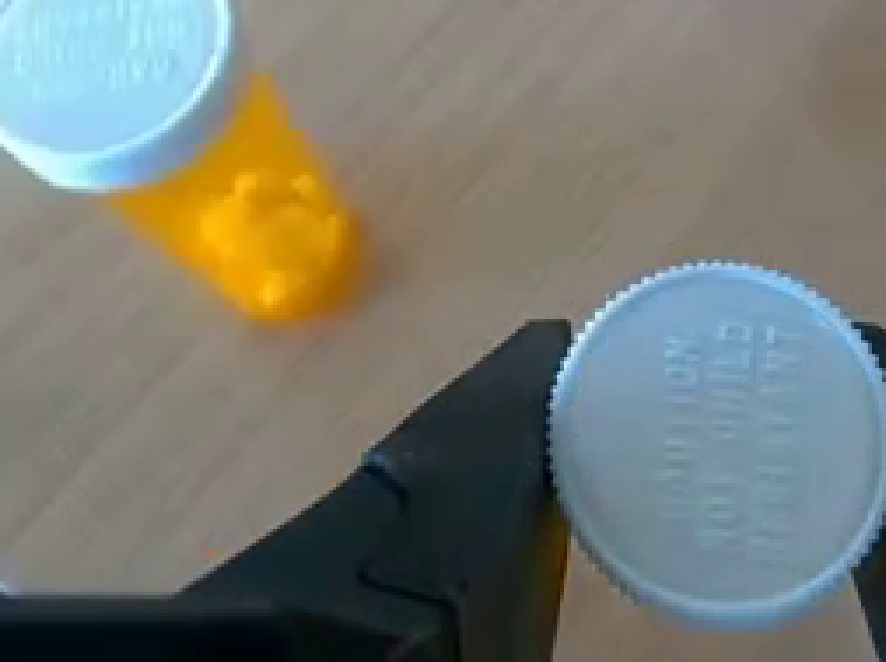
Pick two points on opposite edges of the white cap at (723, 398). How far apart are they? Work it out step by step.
Real span: about 2.7 cm
Edge pixels: (723, 264), (723, 628)
Apparent span = 628 - 264 = 364 px
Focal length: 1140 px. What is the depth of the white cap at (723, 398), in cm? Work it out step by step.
Distance = focal length * real span / apparent span = 1140 * 2.7 / 364 = 8.5 cm
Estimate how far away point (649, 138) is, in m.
0.171
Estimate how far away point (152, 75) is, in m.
0.110
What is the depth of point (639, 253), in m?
0.165
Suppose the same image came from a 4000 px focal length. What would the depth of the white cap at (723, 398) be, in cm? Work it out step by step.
Distance = focal length * real span / apparent span = 4000 * 2.7 / 364 = 29.7 cm
